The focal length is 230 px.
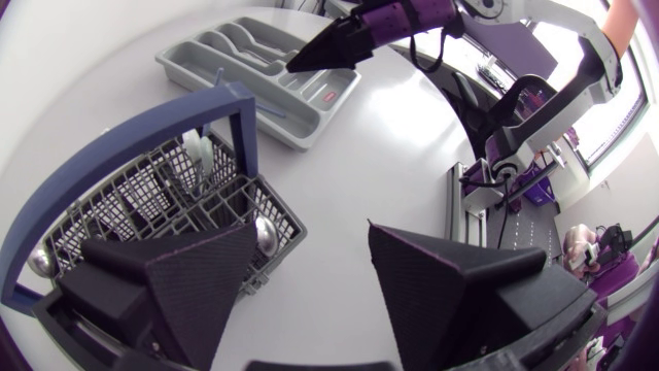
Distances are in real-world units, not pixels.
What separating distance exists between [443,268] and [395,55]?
855 millimetres

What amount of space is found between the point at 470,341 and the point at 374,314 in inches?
10.67

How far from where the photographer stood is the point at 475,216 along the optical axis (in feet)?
1.159

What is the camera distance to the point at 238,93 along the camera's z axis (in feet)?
0.372

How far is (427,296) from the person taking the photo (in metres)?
0.053

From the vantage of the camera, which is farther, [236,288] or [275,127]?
[275,127]

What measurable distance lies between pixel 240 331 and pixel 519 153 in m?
0.450

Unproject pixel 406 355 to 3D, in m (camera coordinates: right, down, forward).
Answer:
(0.030, 0.065, 0.057)

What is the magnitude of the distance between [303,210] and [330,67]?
18.9 centimetres

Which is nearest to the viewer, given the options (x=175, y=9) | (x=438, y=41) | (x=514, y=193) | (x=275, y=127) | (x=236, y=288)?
(x=236, y=288)

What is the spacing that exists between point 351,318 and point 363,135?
318 millimetres

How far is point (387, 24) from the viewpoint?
20.7 centimetres

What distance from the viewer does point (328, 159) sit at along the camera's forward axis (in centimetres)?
38.1

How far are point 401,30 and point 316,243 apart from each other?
0.278 meters

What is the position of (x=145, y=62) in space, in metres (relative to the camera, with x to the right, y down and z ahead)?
(-0.408, -0.248, 0.392)

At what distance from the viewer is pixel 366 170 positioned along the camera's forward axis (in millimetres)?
389

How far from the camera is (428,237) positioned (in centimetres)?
7.2

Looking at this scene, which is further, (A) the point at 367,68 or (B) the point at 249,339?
(A) the point at 367,68

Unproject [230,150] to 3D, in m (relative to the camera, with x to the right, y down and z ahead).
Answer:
(-0.079, -0.015, 0.194)

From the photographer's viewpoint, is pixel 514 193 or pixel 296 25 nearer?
pixel 296 25

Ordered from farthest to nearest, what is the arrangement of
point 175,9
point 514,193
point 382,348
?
point 514,193 → point 175,9 → point 382,348

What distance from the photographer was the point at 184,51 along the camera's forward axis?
384 mm

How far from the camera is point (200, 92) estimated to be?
3.96 inches
